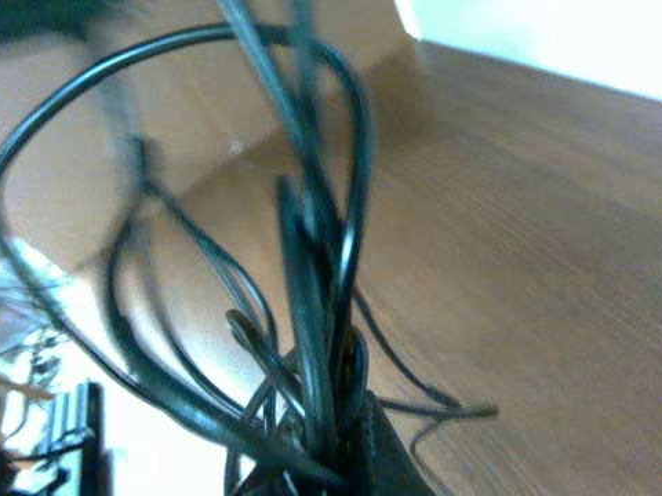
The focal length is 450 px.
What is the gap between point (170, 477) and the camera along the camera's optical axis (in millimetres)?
438

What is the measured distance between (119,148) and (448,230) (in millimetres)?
600

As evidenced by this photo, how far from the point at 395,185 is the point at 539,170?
0.587ft

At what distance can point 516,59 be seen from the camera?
66.4 centimetres

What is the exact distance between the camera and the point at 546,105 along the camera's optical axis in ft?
1.853

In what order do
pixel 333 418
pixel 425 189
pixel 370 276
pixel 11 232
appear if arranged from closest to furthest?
pixel 333 418 < pixel 370 276 < pixel 425 189 < pixel 11 232

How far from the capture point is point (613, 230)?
401 mm

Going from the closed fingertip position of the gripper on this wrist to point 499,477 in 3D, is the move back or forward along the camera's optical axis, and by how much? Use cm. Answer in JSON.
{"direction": "forward", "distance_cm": 21.5}

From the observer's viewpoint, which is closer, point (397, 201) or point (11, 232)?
point (397, 201)

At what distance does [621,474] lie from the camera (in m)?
0.280

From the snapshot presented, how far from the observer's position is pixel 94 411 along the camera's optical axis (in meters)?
0.545

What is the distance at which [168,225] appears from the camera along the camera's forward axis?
802 mm

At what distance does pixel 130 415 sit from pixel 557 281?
0.480 m

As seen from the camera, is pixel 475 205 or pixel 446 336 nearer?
pixel 446 336

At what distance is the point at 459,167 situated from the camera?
1.833ft

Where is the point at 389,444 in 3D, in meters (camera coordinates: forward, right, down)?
(0.068, 0.009, 0.030)

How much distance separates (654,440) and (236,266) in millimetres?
489

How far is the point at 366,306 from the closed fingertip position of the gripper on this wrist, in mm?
377

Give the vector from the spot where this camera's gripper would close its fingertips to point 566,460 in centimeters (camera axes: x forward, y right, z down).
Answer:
(20.4, 15.8, 11.1)

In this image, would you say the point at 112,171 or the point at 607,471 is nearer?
the point at 607,471

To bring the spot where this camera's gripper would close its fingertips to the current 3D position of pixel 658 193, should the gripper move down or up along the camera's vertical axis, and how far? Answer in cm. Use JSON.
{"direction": "up", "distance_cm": 8.6}

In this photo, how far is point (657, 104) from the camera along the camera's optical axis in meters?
0.481

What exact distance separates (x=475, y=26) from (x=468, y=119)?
197 mm

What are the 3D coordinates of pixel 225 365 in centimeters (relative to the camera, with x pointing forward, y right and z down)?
(50.6, -11.8, 13.2)

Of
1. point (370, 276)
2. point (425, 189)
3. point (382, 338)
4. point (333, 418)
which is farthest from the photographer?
point (425, 189)

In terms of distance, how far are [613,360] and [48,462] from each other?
0.564 metres

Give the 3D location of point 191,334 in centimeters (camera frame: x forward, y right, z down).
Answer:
(57.1, -17.6, 10.9)
